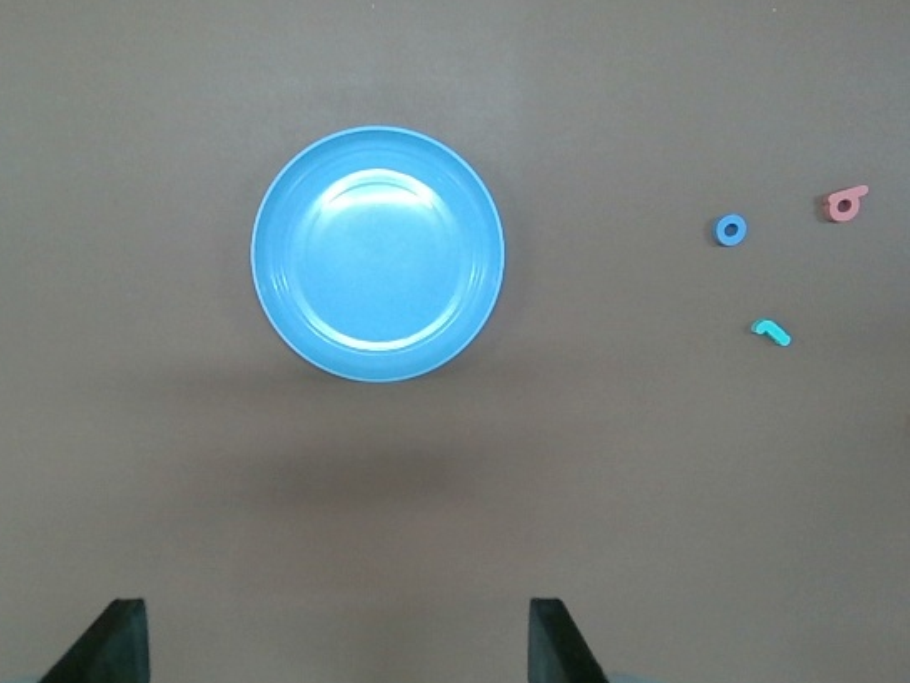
offset from gripper axis to the blue plate at [378, 256]: right: 0.3 in, up: 4.7 in
forward end effector travel left to the blue plate at [378, 256]: 14.6 in
